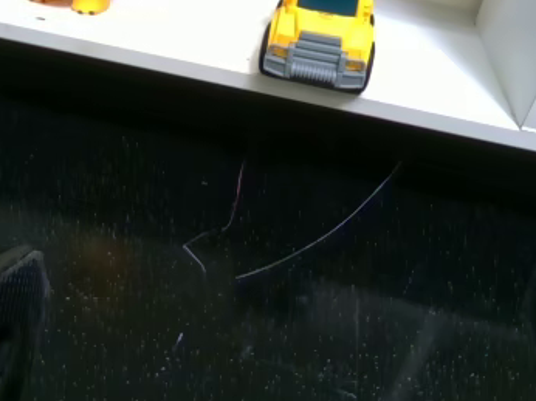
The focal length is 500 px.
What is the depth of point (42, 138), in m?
0.377
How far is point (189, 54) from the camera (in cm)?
31.3
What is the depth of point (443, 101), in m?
0.305
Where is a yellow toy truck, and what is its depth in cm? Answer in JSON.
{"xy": [318, 44], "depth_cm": 26.3}
